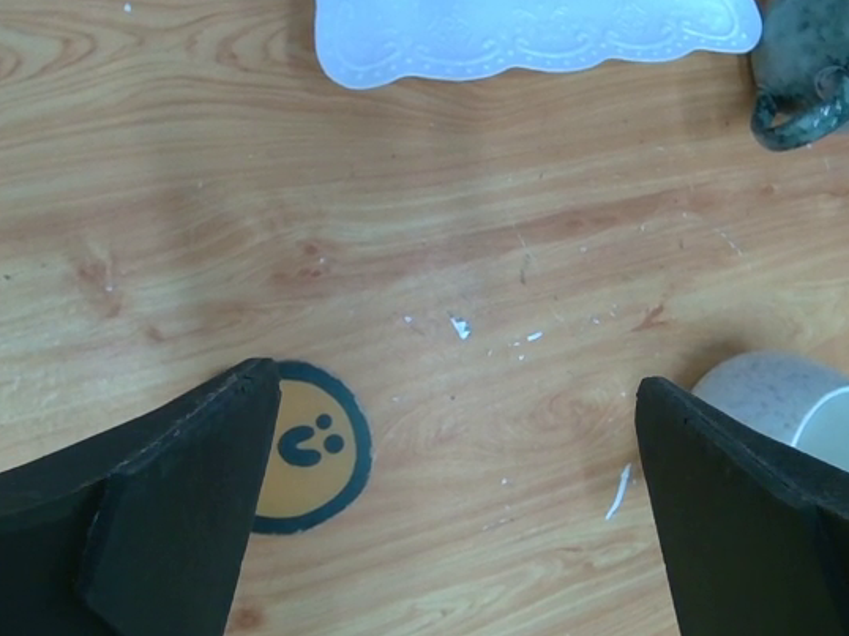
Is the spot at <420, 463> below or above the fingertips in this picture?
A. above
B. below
B

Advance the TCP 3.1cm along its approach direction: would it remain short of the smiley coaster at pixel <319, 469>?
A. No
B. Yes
B

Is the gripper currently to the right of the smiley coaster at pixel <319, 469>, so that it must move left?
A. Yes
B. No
A

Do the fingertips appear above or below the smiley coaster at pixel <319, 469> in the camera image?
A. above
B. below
A

